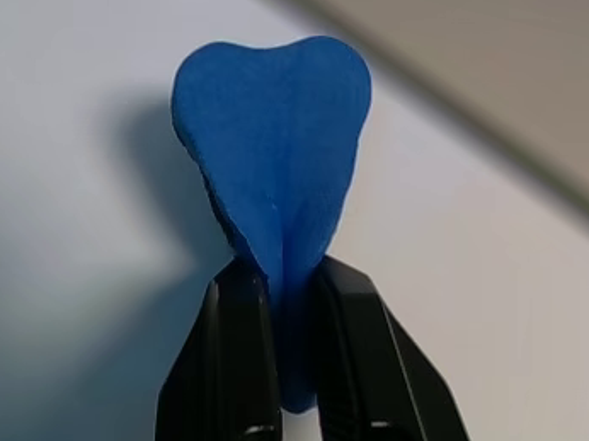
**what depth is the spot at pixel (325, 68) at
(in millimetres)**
137

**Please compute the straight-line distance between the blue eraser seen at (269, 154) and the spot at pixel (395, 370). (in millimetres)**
53

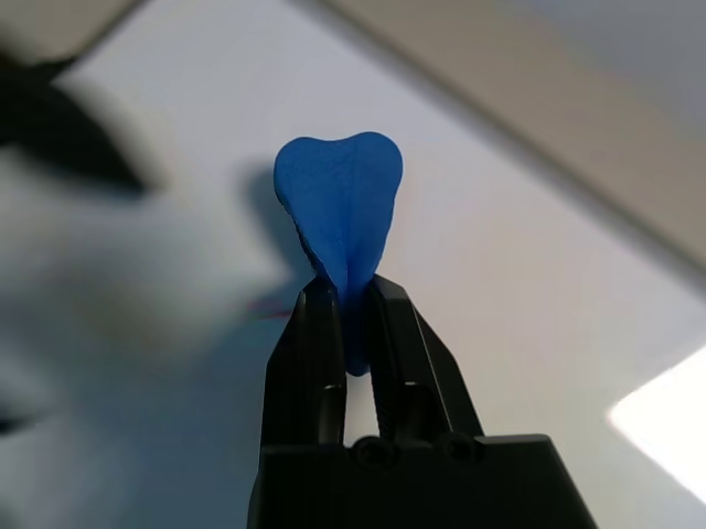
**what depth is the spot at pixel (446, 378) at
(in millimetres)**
92

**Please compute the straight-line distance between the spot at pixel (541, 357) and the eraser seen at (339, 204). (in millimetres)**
101

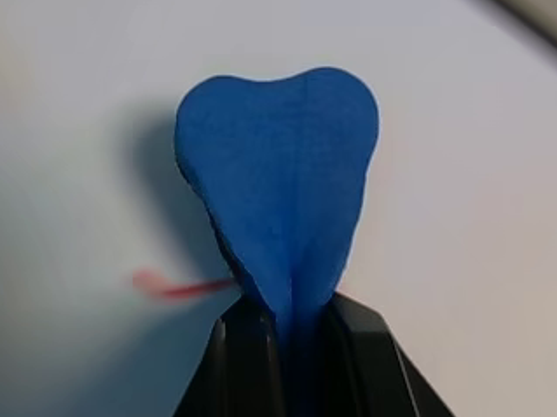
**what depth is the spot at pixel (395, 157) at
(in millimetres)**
178

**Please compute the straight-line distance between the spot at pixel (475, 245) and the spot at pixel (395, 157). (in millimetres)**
30

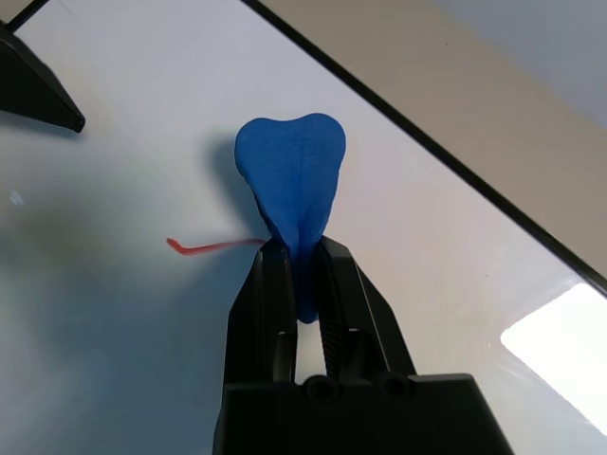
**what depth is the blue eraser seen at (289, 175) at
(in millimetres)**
135

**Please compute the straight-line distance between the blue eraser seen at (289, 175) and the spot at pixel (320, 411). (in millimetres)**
87

